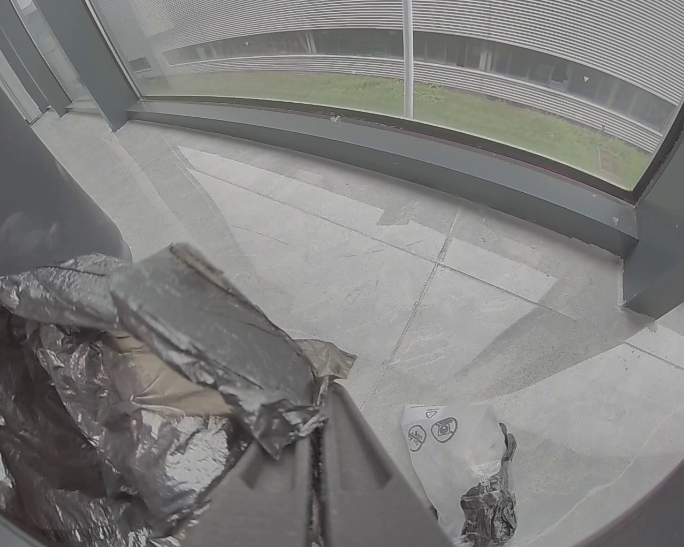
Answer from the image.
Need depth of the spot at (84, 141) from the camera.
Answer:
Roughly 32.0 in.
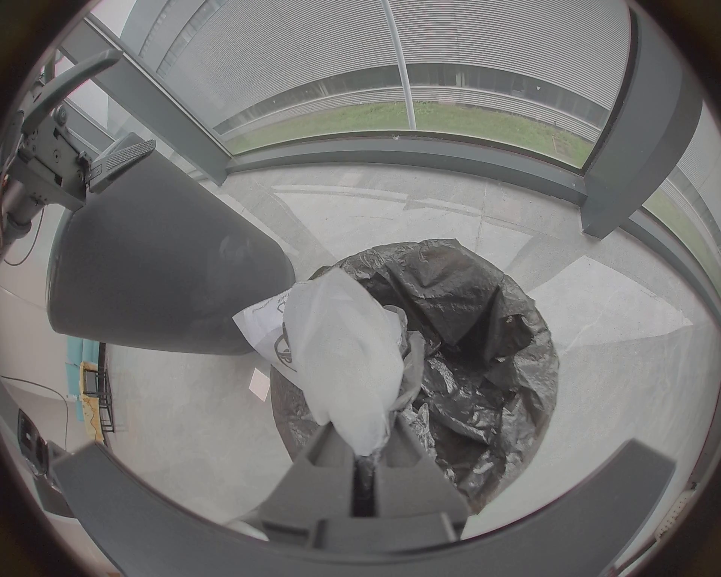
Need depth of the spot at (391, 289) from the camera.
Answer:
Roughly 6.4 in.
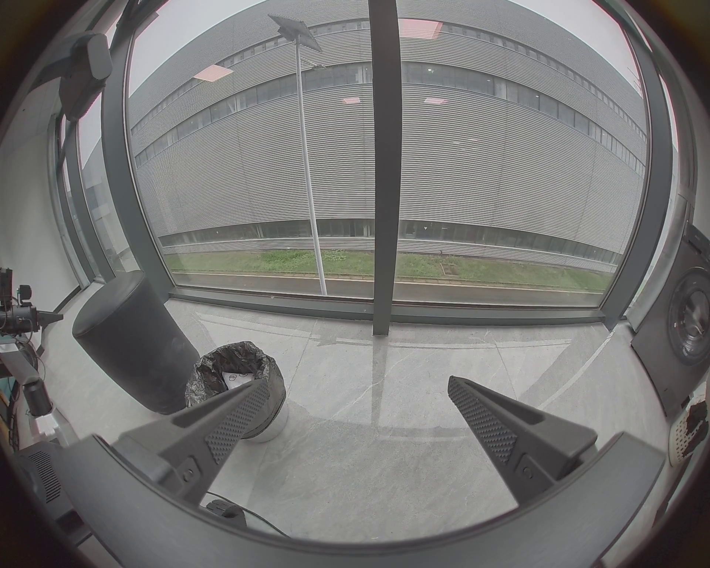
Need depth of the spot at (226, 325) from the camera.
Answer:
Roughly 33.4 in.
